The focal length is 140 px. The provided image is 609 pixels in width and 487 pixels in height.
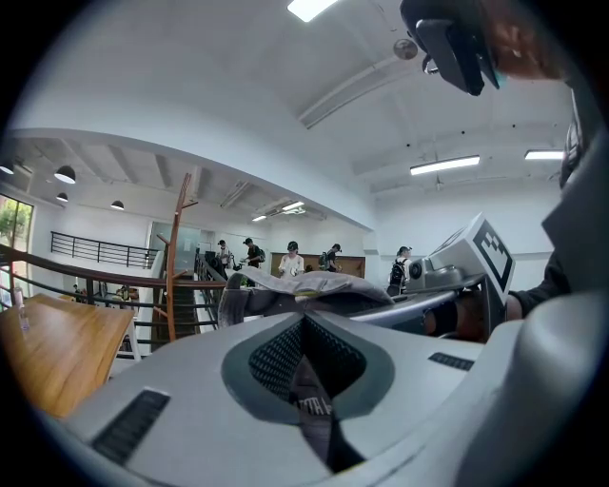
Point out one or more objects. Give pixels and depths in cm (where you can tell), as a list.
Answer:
- cap (309, 289): 10.6 cm
- wooden coat rack (171, 266)

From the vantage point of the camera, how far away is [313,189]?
2107 millimetres

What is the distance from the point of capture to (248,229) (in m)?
5.856

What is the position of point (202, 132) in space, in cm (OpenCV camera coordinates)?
(-105.9, -112.2, 107.0)

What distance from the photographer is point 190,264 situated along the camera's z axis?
17.895 feet

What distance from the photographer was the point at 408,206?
3148 millimetres

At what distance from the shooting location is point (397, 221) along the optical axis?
10.885 ft

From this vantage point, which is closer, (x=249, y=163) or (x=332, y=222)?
(x=249, y=163)

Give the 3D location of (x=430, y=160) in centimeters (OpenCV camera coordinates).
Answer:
(250.5, -164.5, 211.6)

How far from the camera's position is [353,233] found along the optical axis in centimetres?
426.7

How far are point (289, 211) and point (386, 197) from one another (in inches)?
118.73

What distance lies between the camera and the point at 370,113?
5.492 ft

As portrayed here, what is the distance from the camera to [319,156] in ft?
7.383

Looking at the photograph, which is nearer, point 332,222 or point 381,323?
point 381,323

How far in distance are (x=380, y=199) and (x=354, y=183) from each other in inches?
47.07

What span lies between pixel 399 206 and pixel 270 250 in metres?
5.008

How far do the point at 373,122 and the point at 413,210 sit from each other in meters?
2.330
